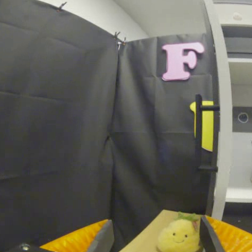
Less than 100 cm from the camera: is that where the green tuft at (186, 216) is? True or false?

True.

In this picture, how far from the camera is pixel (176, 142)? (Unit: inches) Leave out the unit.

37.7

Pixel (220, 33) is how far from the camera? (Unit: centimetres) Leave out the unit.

20.5

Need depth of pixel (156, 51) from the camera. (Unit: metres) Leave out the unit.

1.061

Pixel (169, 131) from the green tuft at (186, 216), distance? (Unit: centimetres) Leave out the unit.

56.0

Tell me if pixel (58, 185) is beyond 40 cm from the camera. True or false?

True.

